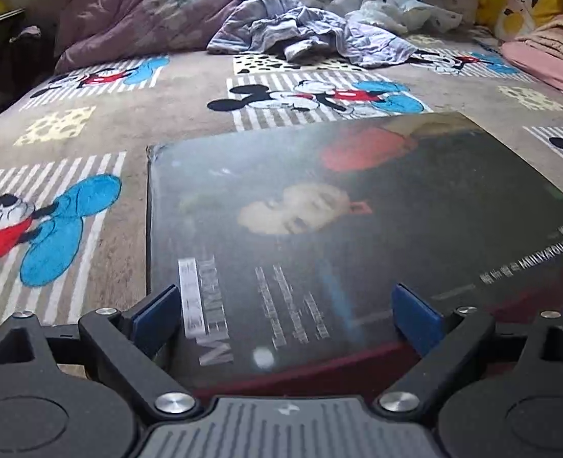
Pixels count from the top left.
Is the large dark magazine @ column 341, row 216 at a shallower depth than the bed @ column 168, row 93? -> Yes
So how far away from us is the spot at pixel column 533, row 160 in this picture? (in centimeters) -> Around 48.2 centimeters
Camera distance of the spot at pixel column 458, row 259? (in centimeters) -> Around 16.7 centimeters
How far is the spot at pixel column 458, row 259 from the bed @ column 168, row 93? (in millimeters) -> Around 659 millimeters
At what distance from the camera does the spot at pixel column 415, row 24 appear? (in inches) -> Around 46.8 inches
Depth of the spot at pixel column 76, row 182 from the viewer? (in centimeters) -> Around 43.7 centimeters
